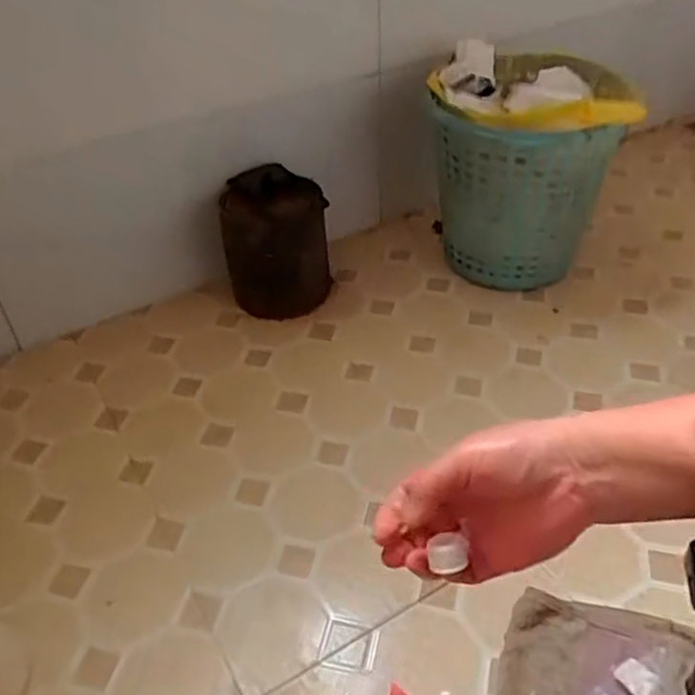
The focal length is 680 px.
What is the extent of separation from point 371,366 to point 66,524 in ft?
1.288

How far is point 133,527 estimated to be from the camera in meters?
0.707

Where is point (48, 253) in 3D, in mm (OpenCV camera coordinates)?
(-401, -126, 915)

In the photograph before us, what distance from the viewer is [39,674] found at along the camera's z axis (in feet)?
1.905

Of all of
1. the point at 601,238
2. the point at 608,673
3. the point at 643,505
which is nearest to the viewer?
the point at 643,505

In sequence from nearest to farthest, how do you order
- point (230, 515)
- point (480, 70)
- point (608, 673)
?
1. point (608, 673)
2. point (230, 515)
3. point (480, 70)

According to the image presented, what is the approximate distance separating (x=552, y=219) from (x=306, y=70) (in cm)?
39.4

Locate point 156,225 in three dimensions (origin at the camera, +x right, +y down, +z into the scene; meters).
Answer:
(-0.278, -0.177, 0.994)

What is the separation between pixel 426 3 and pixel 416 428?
1067 millimetres

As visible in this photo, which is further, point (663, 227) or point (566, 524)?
point (663, 227)

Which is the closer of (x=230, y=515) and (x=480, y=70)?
(x=230, y=515)

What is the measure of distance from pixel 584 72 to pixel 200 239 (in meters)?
0.586

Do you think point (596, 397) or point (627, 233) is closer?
point (596, 397)

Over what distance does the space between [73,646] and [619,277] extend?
812 mm

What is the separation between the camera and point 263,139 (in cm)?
99.4

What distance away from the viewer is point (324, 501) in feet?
2.378

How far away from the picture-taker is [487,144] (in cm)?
81.4

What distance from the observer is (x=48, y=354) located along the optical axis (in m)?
0.906

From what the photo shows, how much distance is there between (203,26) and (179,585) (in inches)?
27.27

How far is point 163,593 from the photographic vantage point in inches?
25.56

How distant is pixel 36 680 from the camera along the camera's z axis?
577 mm

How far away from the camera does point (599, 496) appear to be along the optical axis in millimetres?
360

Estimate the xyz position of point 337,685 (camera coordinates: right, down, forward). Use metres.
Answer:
(-0.009, 0.288, 0.580)
